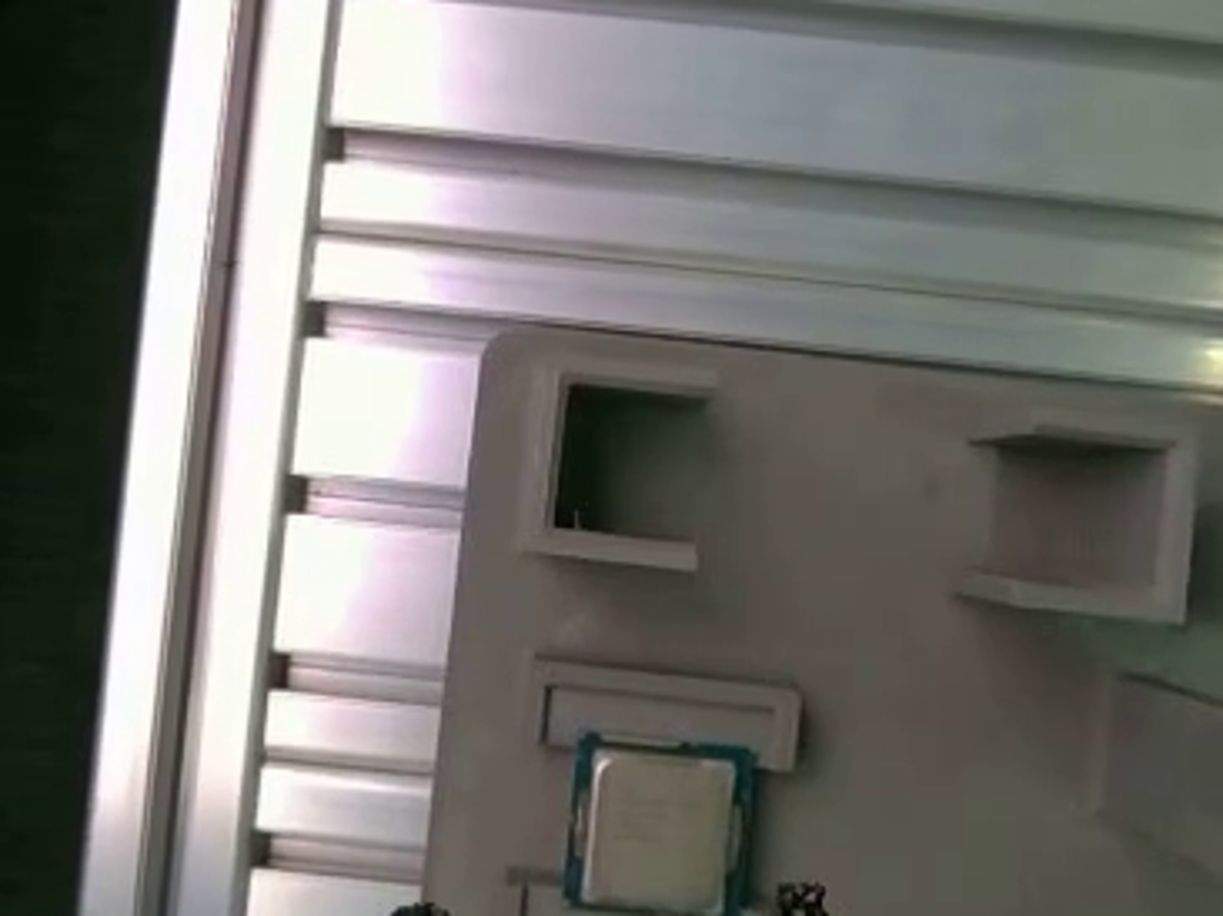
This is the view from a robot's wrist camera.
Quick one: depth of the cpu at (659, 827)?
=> Depth: 27.3 cm.
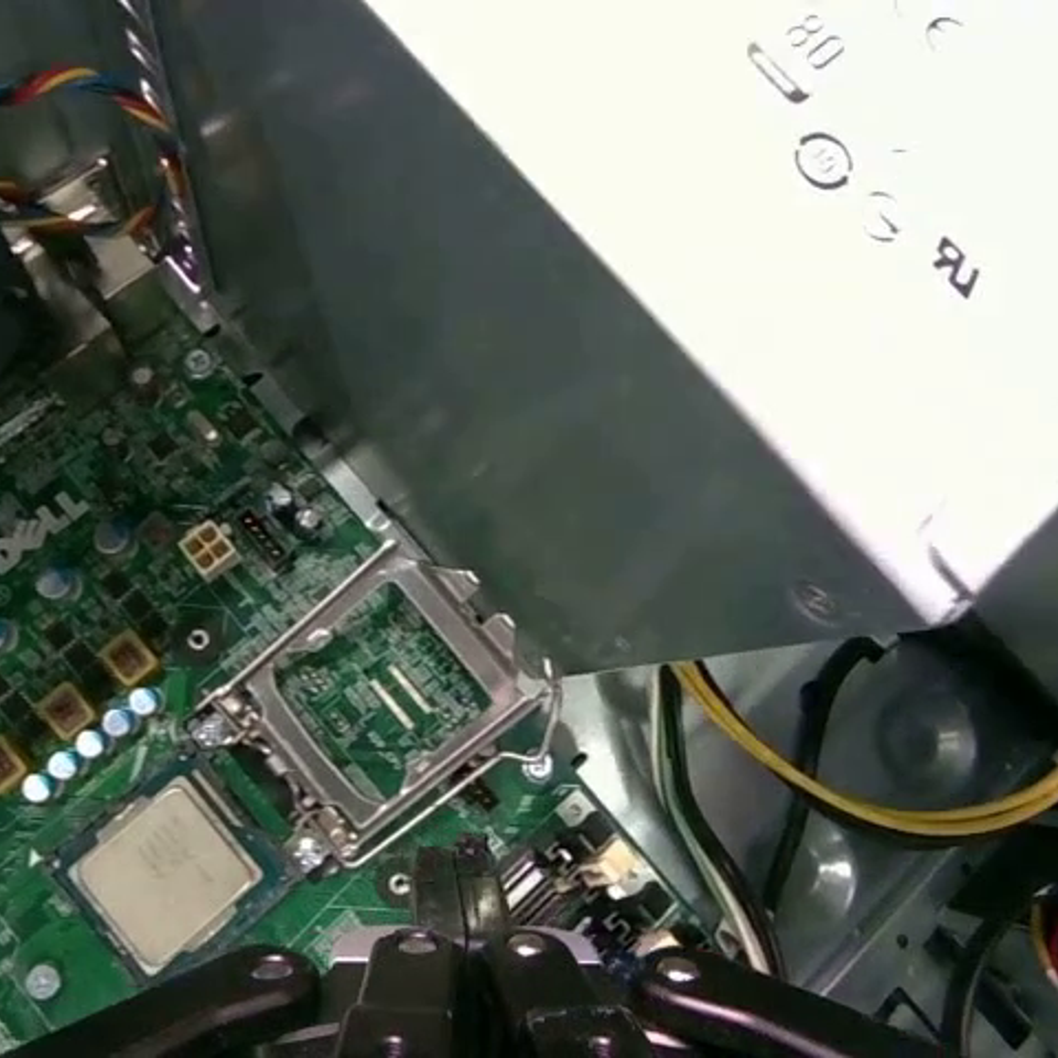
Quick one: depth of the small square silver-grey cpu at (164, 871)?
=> Depth: 19.5 cm.
